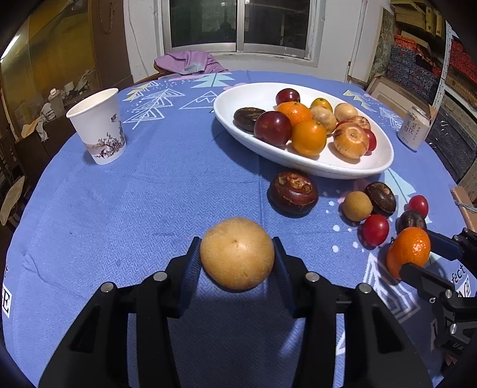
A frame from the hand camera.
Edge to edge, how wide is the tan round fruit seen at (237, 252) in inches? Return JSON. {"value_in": 1.7}
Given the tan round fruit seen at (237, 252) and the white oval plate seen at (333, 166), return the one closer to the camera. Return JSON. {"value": "tan round fruit"}
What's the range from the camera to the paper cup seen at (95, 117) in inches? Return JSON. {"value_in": 5.6}
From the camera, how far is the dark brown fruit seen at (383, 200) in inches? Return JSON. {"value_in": 5.3}
